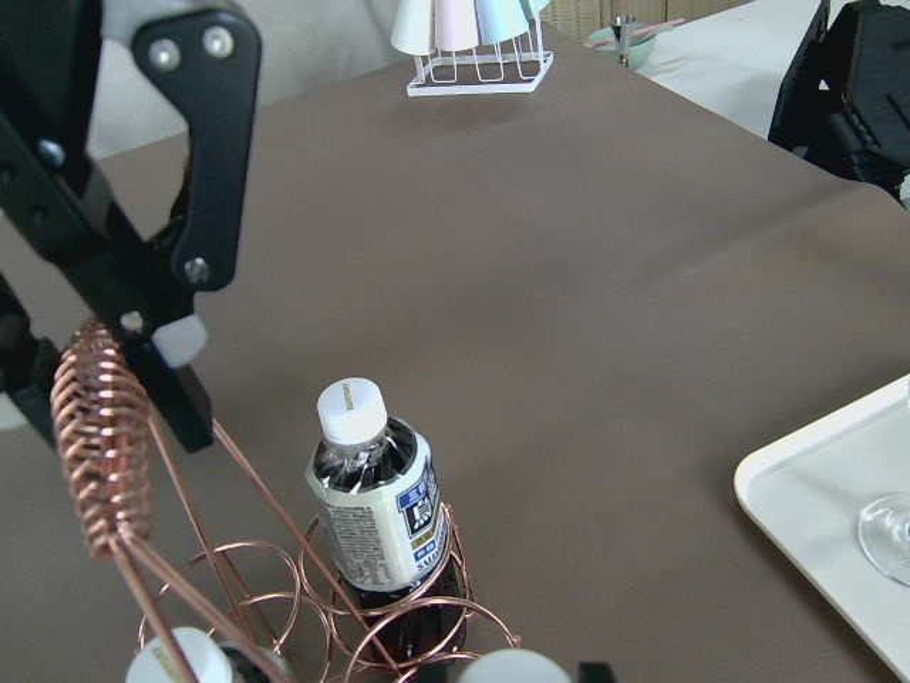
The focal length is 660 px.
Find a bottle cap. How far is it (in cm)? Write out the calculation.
Location: (351, 406)
Edges: (320, 420), (382, 402)
Size in the image = sqrt((382 - 320)^2 + (420 - 402)^2) = 65 px
True size: about 3.0 cm
Distance = focal length * true size / size in the image = 660 * 3.0 / 65 = 30.5 cm
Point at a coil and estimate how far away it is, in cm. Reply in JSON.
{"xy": [100, 401], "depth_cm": 15.1}
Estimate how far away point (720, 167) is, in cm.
78.2
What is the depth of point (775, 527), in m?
0.438
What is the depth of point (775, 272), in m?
0.626
